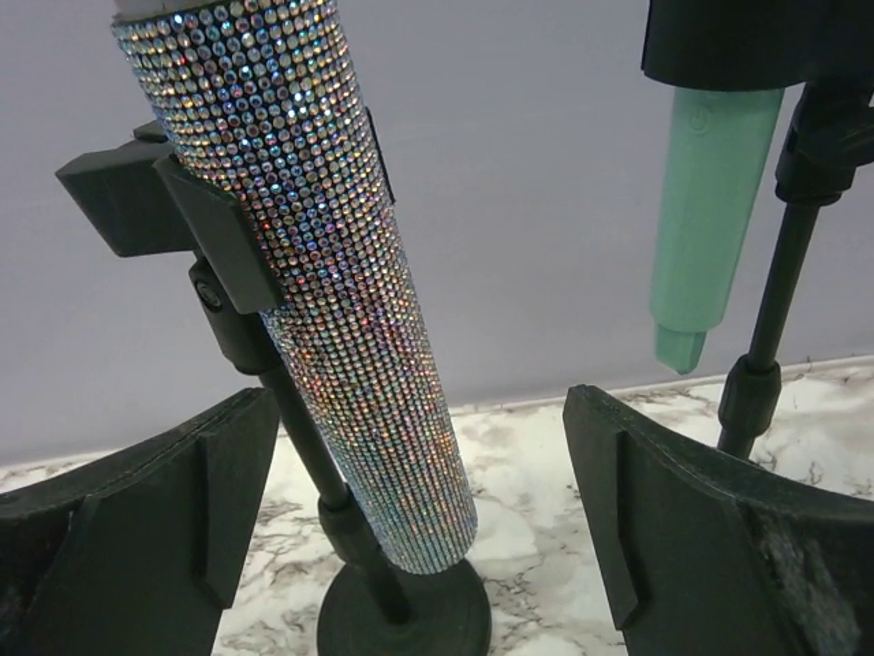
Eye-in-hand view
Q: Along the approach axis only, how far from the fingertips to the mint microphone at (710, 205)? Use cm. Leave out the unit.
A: 7.7
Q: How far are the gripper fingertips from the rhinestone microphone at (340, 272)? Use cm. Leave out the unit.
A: 4.9
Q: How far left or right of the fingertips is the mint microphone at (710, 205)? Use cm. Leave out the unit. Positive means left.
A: -10.4
